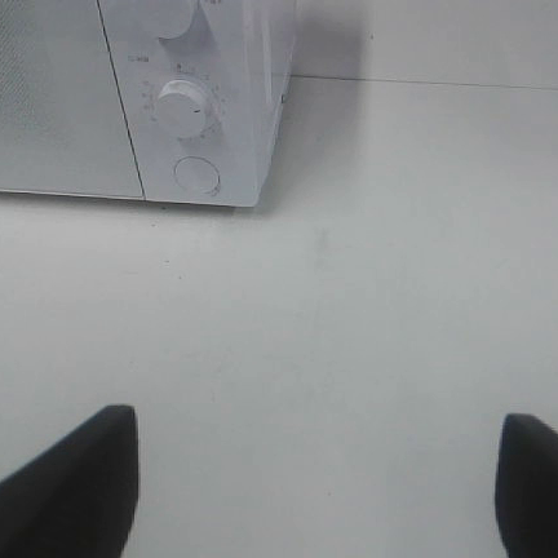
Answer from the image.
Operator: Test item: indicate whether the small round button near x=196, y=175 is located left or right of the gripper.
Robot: Left
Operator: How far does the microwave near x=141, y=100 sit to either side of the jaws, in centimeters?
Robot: 12.0 centimeters to the left
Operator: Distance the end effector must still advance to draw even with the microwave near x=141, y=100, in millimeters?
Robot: 368 millimeters
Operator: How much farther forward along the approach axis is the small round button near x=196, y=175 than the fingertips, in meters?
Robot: 0.393 meters
